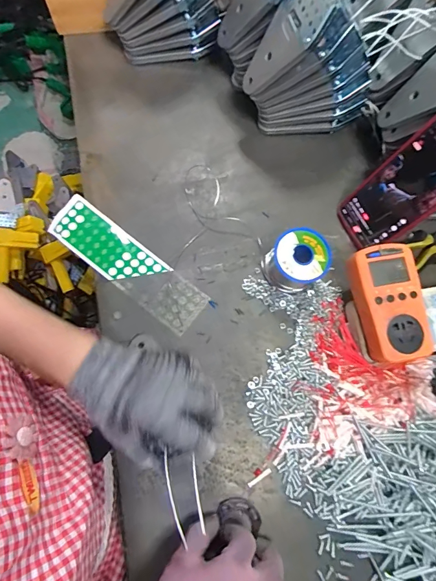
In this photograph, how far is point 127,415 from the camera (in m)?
0.34

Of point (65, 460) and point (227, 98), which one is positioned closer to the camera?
point (65, 460)

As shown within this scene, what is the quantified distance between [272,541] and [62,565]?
0.728 ft

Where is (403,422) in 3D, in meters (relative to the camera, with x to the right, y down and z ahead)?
(0.218, 0.155, 0.438)

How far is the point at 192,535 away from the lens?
0.37 m

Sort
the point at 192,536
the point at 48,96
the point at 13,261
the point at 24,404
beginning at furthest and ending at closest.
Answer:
1. the point at 48,96
2. the point at 13,261
3. the point at 192,536
4. the point at 24,404

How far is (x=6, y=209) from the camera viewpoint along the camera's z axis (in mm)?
1059

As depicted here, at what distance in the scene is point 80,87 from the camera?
53.6 centimetres

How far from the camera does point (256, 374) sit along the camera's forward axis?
0.45 metres

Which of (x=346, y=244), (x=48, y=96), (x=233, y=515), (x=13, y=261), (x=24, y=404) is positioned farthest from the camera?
(x=48, y=96)

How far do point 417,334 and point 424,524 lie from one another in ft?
0.67

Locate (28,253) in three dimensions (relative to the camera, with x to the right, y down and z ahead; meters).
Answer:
(-0.568, -0.110, 1.120)

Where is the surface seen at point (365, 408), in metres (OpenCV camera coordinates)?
(0.174, 0.139, 0.439)

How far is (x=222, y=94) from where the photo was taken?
541 mm

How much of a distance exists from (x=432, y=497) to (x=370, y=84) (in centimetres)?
49.2

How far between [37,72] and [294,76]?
1.43 meters

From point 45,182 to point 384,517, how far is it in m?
1.23

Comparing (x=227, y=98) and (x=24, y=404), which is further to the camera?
(x=227, y=98)

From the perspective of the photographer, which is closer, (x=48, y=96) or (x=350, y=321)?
(x=350, y=321)

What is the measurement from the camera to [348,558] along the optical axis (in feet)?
1.34

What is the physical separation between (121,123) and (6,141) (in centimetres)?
117.3

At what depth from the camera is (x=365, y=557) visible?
16.12 inches

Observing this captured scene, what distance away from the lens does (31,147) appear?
4.554 ft
